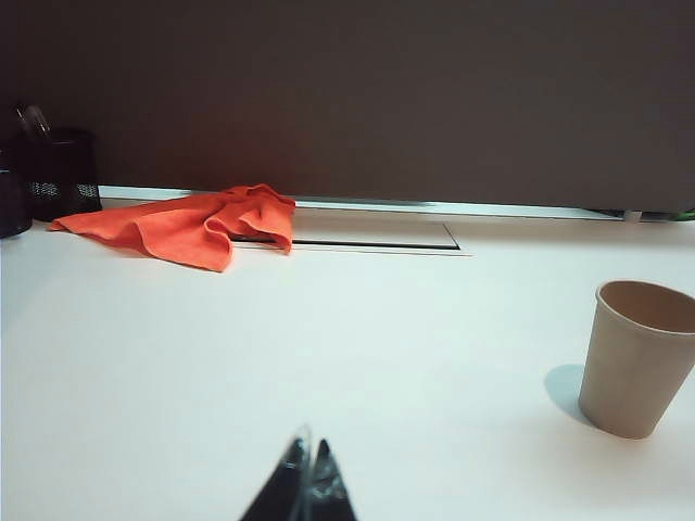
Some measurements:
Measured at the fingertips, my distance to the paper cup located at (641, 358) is twenty-nine centimetres.
